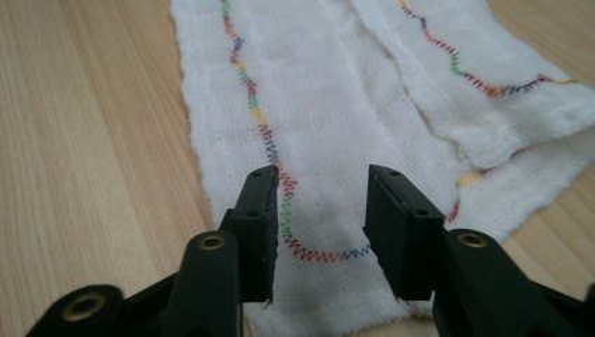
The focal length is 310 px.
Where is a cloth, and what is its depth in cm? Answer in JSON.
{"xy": [319, 87], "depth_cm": 16.2}
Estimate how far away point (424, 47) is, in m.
0.177
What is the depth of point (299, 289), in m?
0.116
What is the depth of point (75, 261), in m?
0.113
